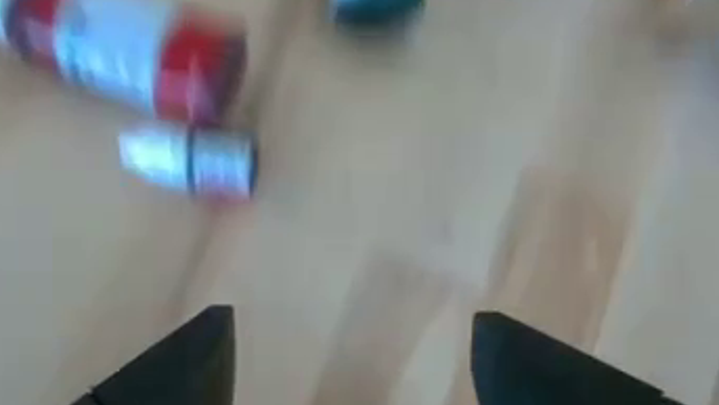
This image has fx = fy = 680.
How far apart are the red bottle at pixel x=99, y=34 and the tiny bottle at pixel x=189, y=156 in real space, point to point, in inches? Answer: Roughly 2.0 inches in a straight line.
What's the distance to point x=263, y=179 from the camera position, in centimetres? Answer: Approximately 24.7 centimetres.
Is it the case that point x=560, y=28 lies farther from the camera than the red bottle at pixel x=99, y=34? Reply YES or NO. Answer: YES
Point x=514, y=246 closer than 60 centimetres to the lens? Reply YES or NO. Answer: YES
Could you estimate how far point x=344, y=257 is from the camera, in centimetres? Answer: Roughly 24.4 centimetres from the viewpoint.
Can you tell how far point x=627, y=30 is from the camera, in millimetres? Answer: I'd say 276 millimetres.
